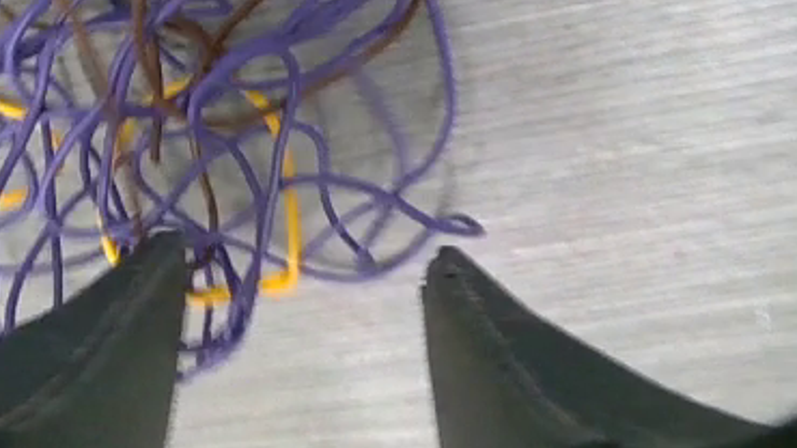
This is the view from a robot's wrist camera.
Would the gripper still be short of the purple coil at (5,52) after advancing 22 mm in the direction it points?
yes
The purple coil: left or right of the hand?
left
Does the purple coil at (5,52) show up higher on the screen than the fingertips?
yes
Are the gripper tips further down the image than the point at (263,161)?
yes
